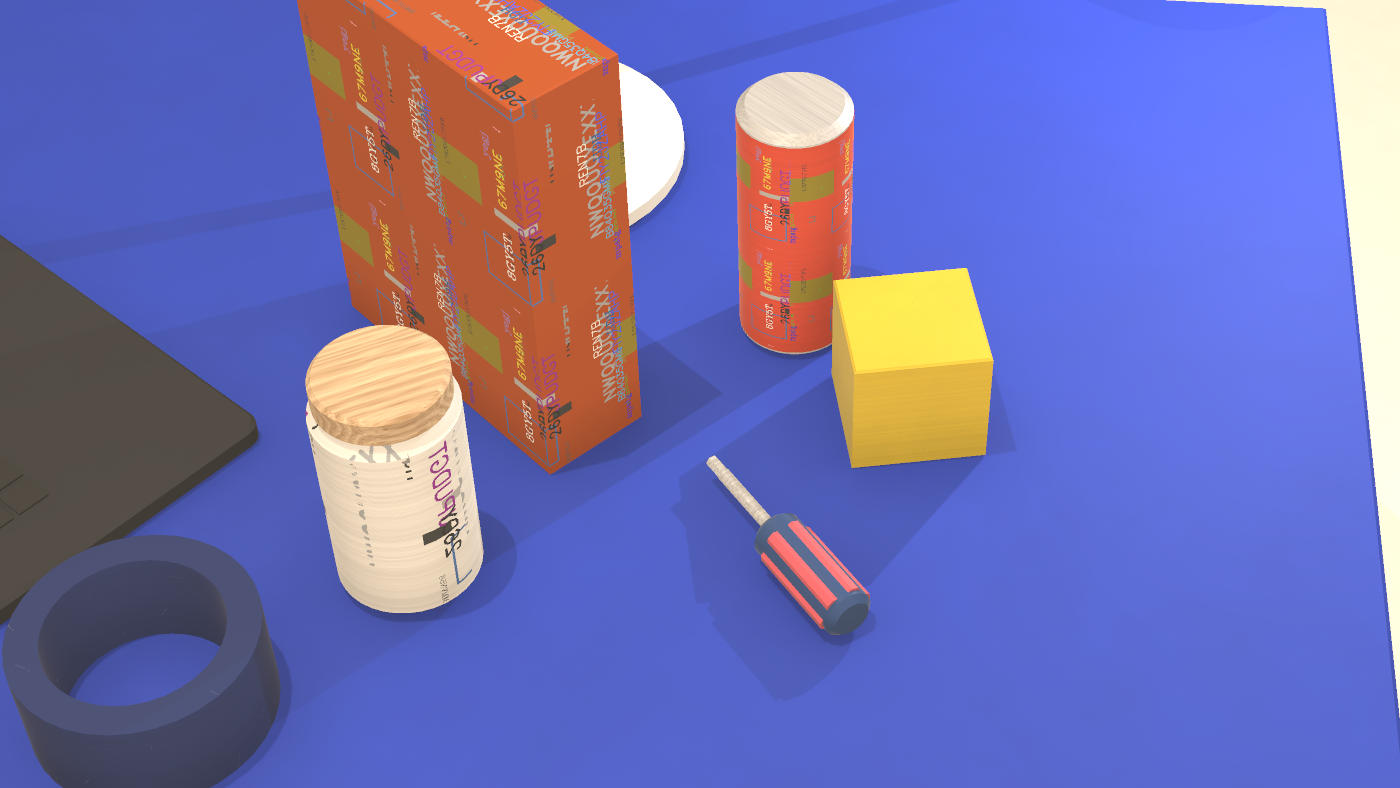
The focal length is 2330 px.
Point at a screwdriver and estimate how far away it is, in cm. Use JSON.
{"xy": [803, 563], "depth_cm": 99.1}
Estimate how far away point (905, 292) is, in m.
1.05
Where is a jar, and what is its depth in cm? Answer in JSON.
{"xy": [394, 468], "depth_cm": 93.7}
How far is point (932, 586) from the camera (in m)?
1.01
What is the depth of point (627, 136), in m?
1.21
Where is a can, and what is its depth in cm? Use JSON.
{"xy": [793, 208], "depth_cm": 104.6}
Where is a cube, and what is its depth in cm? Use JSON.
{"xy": [910, 367], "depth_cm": 102.0}
